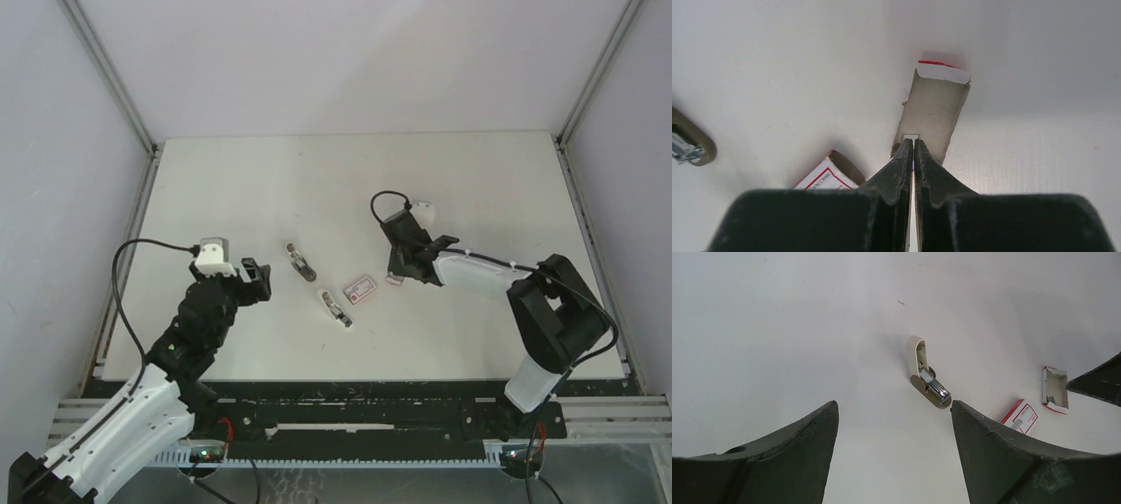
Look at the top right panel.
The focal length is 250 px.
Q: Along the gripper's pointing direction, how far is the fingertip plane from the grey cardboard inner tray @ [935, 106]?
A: 30 mm.
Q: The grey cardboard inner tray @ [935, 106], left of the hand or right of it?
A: Right.
